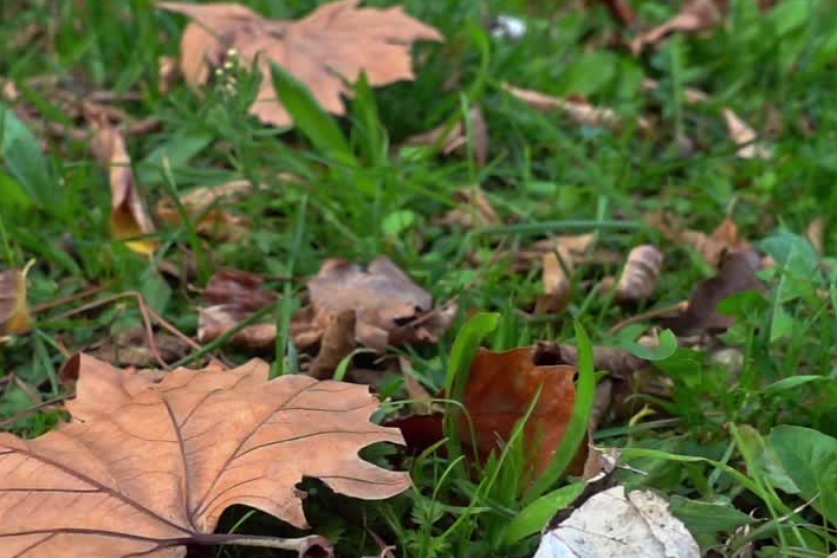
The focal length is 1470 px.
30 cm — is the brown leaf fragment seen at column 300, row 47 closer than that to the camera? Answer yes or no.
no
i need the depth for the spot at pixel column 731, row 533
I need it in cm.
49.3 cm
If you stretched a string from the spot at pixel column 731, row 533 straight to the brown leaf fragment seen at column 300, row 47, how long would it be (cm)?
36.4 cm
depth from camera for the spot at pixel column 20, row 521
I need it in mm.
448 mm
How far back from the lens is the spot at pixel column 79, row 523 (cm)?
45.0 cm
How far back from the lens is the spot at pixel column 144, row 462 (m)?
0.477 m
